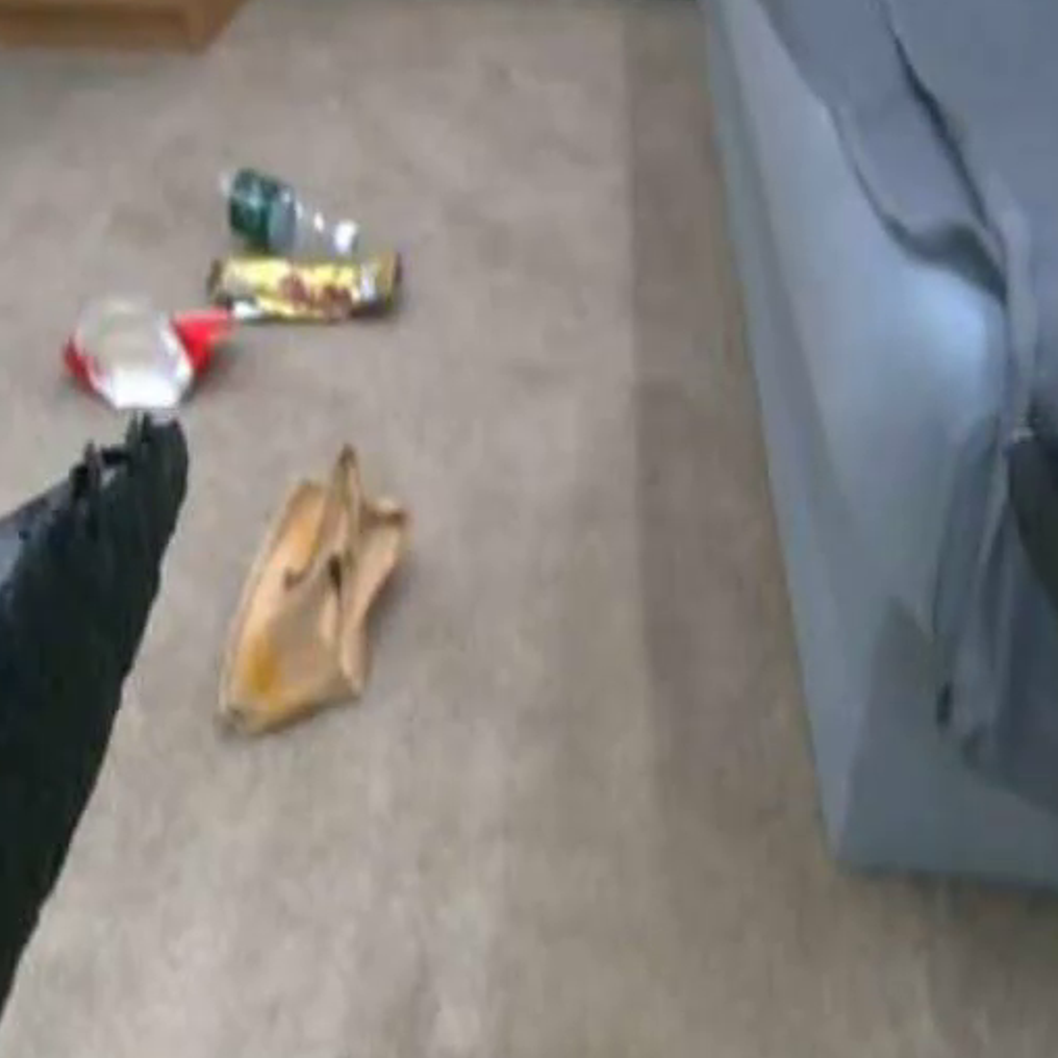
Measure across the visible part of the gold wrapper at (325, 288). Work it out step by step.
True size ≈ 20.1 cm
Endpoints: (209, 290), (396, 287)
Size in pixels = √((396 − 209)² + (290 − 287)²) = 187 px
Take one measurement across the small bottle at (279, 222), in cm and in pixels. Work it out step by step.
True size ≈ 14.8 cm
Endpoints: (223, 191), (344, 257)
Size in pixels = √((344 − 223)² + (257 − 191)²) = 138 px
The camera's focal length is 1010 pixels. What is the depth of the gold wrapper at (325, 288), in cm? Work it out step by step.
Depth = focal length × true size ÷ size in pixels = 1010 × 20.1 ÷ 187 = 108.6 cm
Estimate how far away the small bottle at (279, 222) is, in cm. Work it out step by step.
Depth = focal length × true size ÷ size in pixels = 1010 × 14.8 ÷ 138 = 108.3 cm
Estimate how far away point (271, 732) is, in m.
0.703
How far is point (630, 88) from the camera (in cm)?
154.6
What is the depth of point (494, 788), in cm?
67.7
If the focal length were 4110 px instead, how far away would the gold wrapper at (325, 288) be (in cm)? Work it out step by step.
Depth = focal length × true size ÷ size in pixels = 4110 × 20.1 ÷ 187 = 441.8 cm
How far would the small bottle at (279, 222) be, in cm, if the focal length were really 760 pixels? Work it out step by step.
Depth = focal length × true size ÷ size in pixels = 760 × 14.8 ÷ 138 = 81.5 cm
